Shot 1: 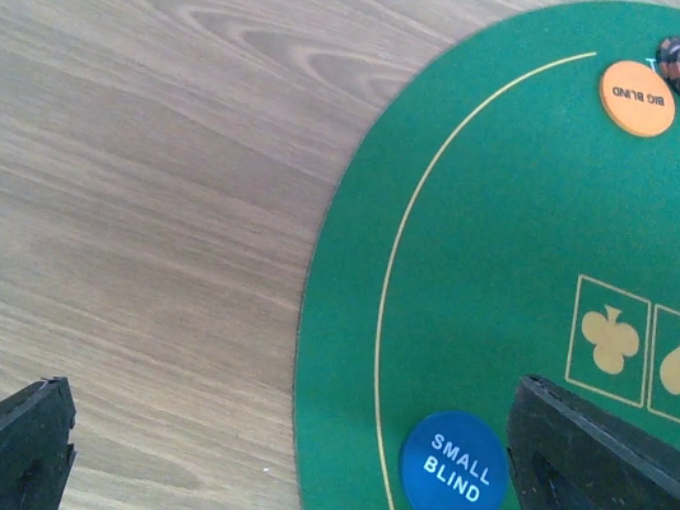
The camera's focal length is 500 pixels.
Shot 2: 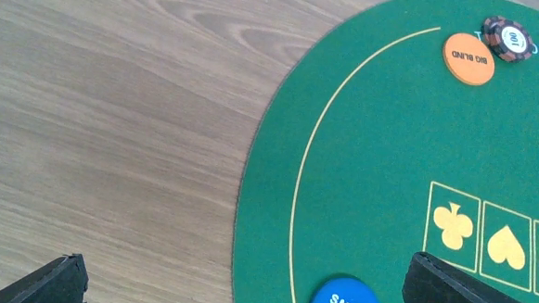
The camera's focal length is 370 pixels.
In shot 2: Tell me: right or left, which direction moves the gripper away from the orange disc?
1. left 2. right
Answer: 1
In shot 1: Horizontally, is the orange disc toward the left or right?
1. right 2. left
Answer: 1
